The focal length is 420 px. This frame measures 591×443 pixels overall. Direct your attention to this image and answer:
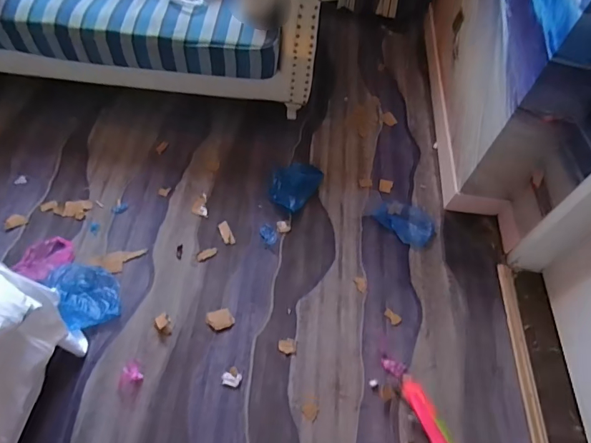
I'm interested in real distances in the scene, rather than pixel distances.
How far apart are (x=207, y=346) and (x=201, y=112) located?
0.979m

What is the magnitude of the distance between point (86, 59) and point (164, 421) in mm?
1249

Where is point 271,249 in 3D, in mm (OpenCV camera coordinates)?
(-83, 97, 1441)

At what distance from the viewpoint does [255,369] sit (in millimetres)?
1232

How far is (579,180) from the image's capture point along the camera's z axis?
3.811 ft

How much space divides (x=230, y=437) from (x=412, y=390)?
1.680ft

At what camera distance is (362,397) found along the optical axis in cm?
121.0

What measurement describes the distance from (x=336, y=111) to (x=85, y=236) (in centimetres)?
109.4

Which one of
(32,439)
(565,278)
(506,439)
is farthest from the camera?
(565,278)

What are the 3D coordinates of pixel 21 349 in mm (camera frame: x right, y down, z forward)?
(-579, 270, 885)

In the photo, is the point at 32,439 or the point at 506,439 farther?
the point at 506,439

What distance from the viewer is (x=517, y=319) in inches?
53.62

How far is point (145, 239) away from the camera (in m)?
1.422

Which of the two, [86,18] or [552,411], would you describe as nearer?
[552,411]

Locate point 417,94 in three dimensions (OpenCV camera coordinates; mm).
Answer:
(539, -561, 1847)

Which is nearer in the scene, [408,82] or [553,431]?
[553,431]

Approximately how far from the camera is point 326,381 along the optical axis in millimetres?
1234

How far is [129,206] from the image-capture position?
1.486 meters

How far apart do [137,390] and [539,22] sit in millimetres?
1472

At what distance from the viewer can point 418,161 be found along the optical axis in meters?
1.674

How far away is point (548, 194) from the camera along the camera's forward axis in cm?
132.4

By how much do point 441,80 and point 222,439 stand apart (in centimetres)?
154.9

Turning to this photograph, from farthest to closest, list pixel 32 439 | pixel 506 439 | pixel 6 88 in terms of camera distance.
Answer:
1. pixel 6 88
2. pixel 506 439
3. pixel 32 439
